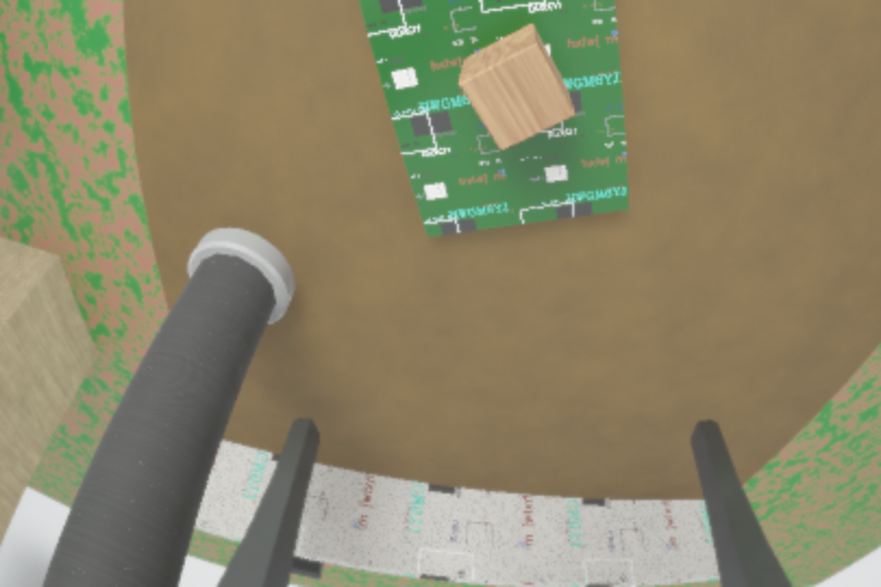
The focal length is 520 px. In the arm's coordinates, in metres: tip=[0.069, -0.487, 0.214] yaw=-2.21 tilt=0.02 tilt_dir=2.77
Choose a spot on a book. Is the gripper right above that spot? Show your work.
Book: pixel (470, 5)
Where the gripper would land: (505, 103)
Offset right in the image ≈ -0.019 m
Offset up in the image ≈ 0.042 m
Image right, in the arm's axes = (cos(yaw), sin(yaw)) = (cos(-2.21), sin(-2.21)) = (-0.597, -0.803)
Image up, in the arm's axes = (-sin(yaw), cos(yaw)) = (0.803, -0.597)
Move = offset right · image right + offset up · image up = -0.019 · (-0.597, -0.803) + 0.042 · (0.803, -0.597) = (0.045, -0.010) m
Goal = tip + move = (0.069, -0.487) + (0.045, -0.010) = (0.114, -0.497) m
Distance to move = √(0.045² + (-0.010)²) = 0.046 m
Lined up (within 0.02 m)? 0.046 ≥ 0.02, so no
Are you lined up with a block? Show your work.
Block: pixel (516, 88)
Where the gripper would land: (505, 103)
Offset right in the image ≈ 0.005 m
Offset up in the image ≈ 0.008 m
Image right, in the arm's axes = (cos(yaw), sin(yaw)) = (cos(-2.21), sin(-2.21)) = (-0.597, -0.803)
Image up, in the arm's axes = (-sin(yaw), cos(yaw)) = (0.803, -0.597)
Move = offset right · image right + offset up · image up = 0.005 · (-0.597, -0.803) + 0.008 · (0.803, -0.597) = (0.003, -0.009) m
Goal = tip + move = (0.069, -0.487) + (0.003, -0.009) = (0.072, -0.496) m
Distance to move = √(0.003² + (-0.009)²) = 0.009 m
Lined up (within 0.02 m)? 0.009 < 0.02, so yes
